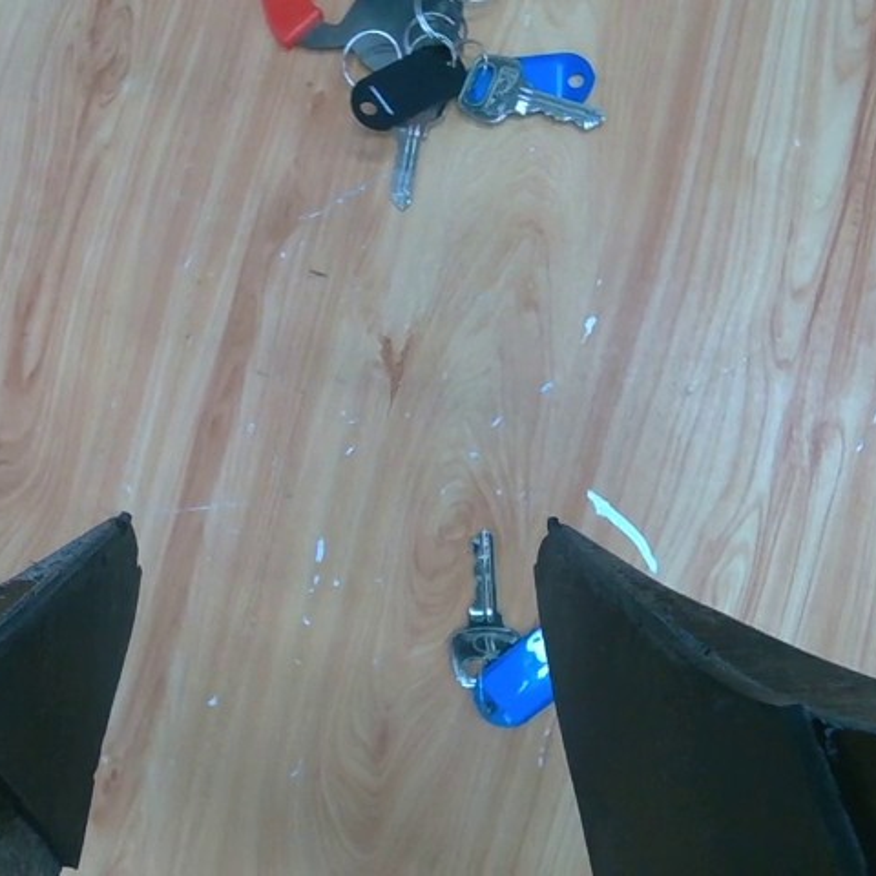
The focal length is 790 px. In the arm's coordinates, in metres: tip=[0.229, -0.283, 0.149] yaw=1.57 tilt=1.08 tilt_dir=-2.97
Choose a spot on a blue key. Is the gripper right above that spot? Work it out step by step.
Blue key: pixel (515, 694)
Spot straight below the gripper: (453, 554)
Offset right in the image ≈ 0.021 m
Offset up in the image ≈ -0.046 m
Image right, in the arm's axes = (cos(yaw), sin(yaw)) = (cos(1.57), sin(1.57)) = (0.001, 1.000)
Image up, in the arm's axes = (-sin(yaw), cos(yaw)) = (-1.000, 0.001)
Move = offset right × image right + offset up × image up = 0.021 × (0.001, 1.000) + (-0.046) × (-1.000, 0.001) = (0.046, 0.021) m
Target = tip + move = (0.229, -0.283) + (0.046, 0.021) = (0.275, -0.262) m
Distance to move = √(0.046² + 0.021²) = 0.051 m
Lined up (within 0.02 m)? 0.051 ≥ 0.02, so no
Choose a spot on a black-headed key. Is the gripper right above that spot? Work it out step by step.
Black-headed key: pixel (418, 83)
Spot straight below the gripper: (453, 554)
Offset right in the image ≈ -0.007 m
Offset up in the image ≈ 0.171 m
Image right, in the arm's axes = (cos(yaw), sin(yaw)) = (cos(1.57), sin(1.57)) = (0.001, 1.000)
Image up, in the arm's axes = (-sin(yaw), cos(yaw)) = (-1.000, 0.001)
Move = offset right × image right + offset up × image up = -0.007 × (0.001, 1.000) + 0.171 × (-1.000, 0.001) = (-0.171, -0.007) m
Target = tip + move = (0.229, -0.283) + (-0.171, -0.007) = (0.058, -0.290) m
Distance to move = √((-0.171)² + (-0.007)²) = 0.171 m
Lined up (within 0.02 m)? 0.171 ≥ 0.02, so no
